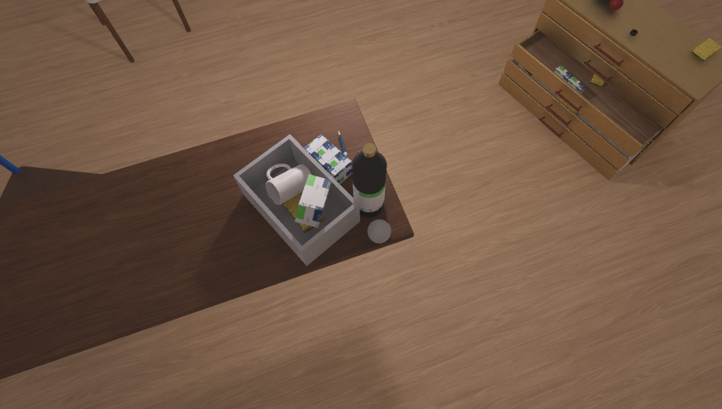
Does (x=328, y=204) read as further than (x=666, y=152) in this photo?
No

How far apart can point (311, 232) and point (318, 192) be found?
158 mm

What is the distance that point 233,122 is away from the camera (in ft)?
8.469

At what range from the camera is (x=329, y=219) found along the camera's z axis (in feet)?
4.472

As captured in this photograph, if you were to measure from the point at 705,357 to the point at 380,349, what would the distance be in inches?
55.63

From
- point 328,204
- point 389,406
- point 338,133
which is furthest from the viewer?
point 389,406

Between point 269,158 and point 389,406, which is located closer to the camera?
point 269,158

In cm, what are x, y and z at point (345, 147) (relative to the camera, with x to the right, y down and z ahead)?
(-4.9, -17.6, 145.9)

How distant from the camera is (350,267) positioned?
2.226 meters

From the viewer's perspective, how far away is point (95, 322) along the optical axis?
1249 millimetres

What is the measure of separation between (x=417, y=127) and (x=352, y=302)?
1.020m

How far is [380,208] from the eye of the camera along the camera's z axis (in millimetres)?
1339

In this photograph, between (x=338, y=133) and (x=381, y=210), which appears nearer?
(x=381, y=210)

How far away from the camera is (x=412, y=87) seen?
8.751 feet

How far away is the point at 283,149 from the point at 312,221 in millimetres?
262

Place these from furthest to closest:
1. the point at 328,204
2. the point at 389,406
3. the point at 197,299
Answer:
the point at 389,406 > the point at 328,204 > the point at 197,299

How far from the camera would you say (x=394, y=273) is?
2.211 m

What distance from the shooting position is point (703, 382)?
199.7 centimetres

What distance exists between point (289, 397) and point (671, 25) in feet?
7.740

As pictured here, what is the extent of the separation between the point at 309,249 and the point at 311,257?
0.210 feet

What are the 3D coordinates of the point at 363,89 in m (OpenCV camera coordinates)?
(0.012, -0.656, 2.666)

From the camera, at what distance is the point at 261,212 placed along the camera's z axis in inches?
52.28

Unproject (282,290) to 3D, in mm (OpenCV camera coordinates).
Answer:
(-367, 399, 2185)
